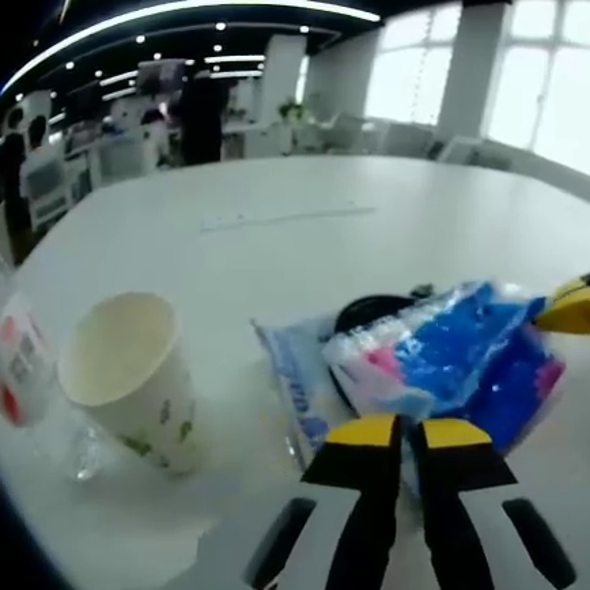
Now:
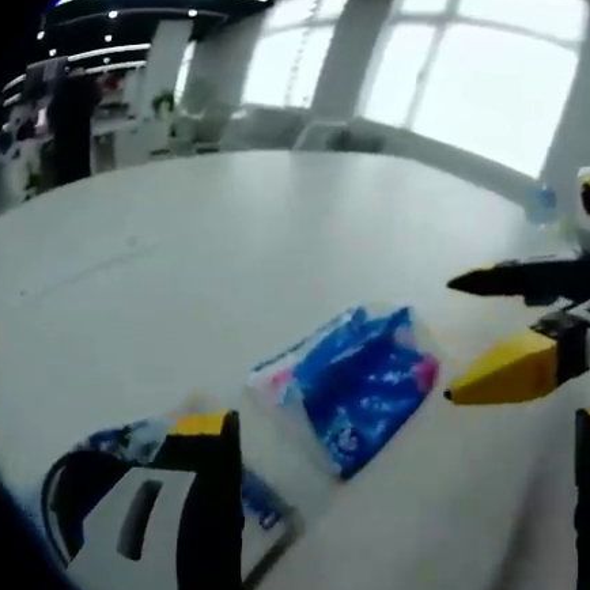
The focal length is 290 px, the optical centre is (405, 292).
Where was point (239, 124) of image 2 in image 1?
[370, 135]
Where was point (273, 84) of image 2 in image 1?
[397, 101]
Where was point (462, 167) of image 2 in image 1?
[582, 190]
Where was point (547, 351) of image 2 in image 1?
moved
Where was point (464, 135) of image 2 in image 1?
[583, 158]
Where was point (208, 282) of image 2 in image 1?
[436, 237]
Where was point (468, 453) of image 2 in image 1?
out of view
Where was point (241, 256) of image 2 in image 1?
[451, 227]
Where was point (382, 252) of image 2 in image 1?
[544, 241]
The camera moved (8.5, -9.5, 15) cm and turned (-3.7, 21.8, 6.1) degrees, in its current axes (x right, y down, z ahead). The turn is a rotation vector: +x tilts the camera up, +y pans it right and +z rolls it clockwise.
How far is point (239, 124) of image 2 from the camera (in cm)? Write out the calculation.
In image 1: (370, 135)
Lens distortion: too large to triangulate
Depth ~ 186.7 cm
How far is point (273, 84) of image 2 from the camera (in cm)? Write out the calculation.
In image 1: (397, 101)
Lens distortion: too large to triangulate
Depth ~ 267.9 cm
